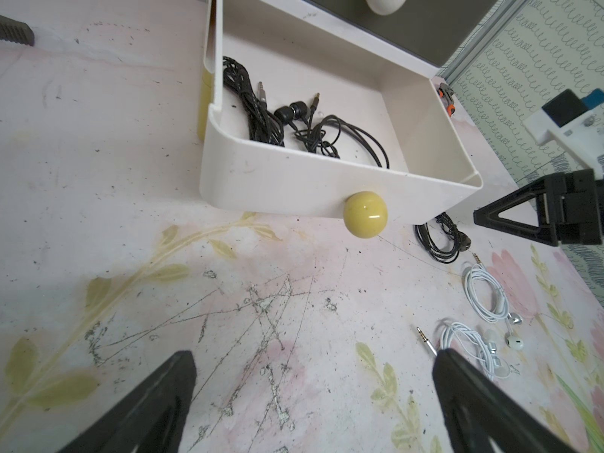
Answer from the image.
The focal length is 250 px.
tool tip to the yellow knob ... 0.09 m
